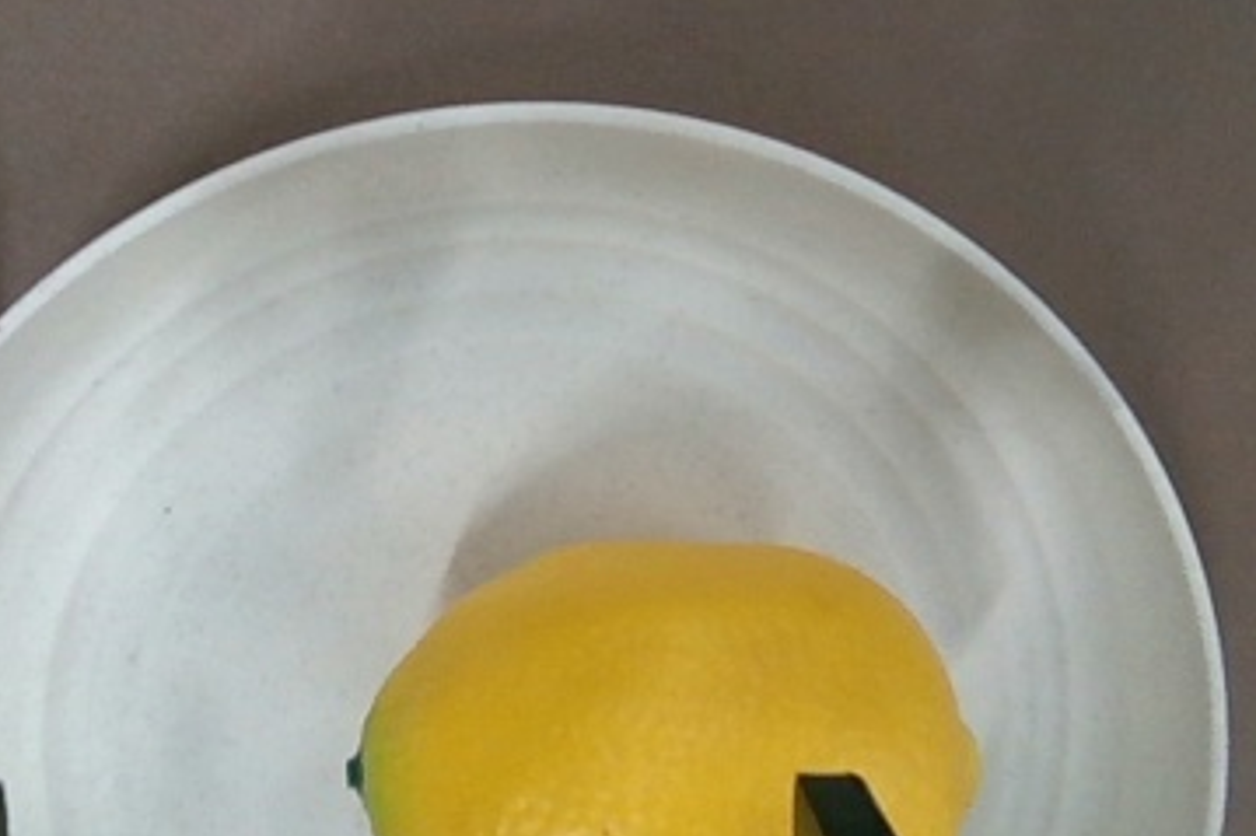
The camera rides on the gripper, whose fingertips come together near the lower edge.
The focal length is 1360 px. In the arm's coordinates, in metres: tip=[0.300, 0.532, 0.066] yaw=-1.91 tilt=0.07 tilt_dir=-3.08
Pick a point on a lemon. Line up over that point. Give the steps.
Lemon: at (579, 760)
Spot straight below the gripper: (405, 740)
Gap right in the image ≈ 0.021 m
Gap up in the image ≈ 0.002 m
Image right, in the arm's axes = (cos(yaw), sin(yaw)) = (cos(-1.91), sin(-1.91)) = (-0.333, -0.943)
Image up, in the arm's axes = (-sin(yaw), cos(yaw)) = (0.943, -0.333)
Move = gap right × image right + gap up × image up = 0.021 × (-0.333, -0.943) + 0.002 × (0.943, -0.333) = (-0.005, -0.020) m
New position = tip + move = (0.300, 0.532) + (-0.005, -0.020) = (0.295, 0.512) m
Distance to move = √((-0.005)² + (-0.020)²) = 0.021 m
Lined up before moving (within 0.02 m)? 0.021 ≥ 0.02, so no
